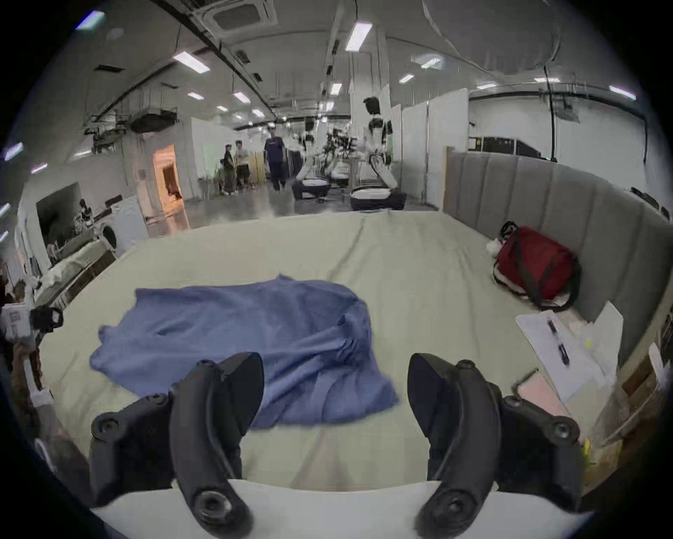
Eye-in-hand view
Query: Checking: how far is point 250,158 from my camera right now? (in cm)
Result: The depth of point 250,158 is 599.2cm.
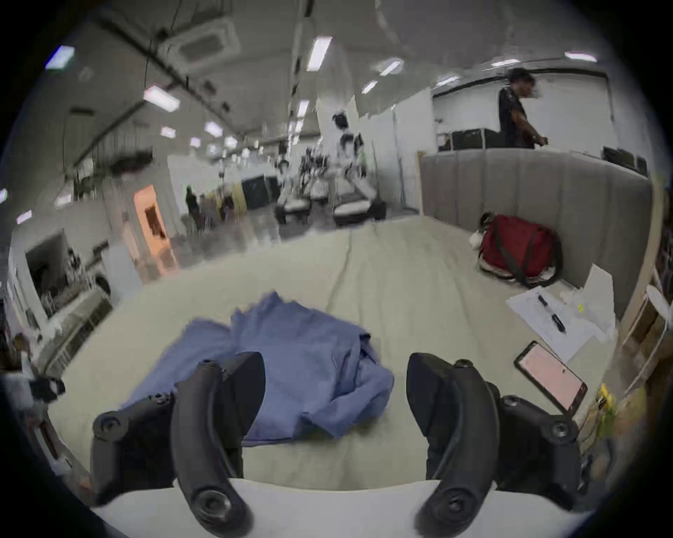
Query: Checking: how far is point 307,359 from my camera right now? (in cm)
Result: The depth of point 307,359 is 29.2cm.
